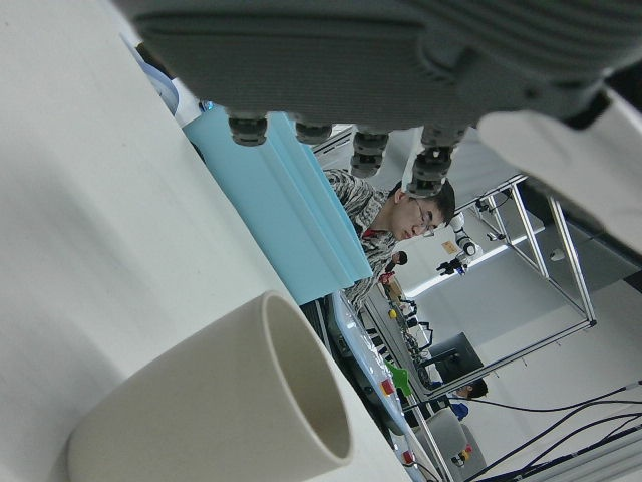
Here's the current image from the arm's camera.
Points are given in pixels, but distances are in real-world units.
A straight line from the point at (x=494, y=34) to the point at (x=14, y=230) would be 0.224 meters long.
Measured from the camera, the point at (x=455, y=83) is 0.079 meters away.
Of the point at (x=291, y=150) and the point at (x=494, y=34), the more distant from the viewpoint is the point at (x=291, y=150).
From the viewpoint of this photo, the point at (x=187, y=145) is 0.515 meters away.
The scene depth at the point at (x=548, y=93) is 0.070 meters.
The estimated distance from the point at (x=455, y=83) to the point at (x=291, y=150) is 0.509 meters.
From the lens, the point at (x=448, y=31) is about 0.064 meters away.
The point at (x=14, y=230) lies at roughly 0.212 meters from the camera.
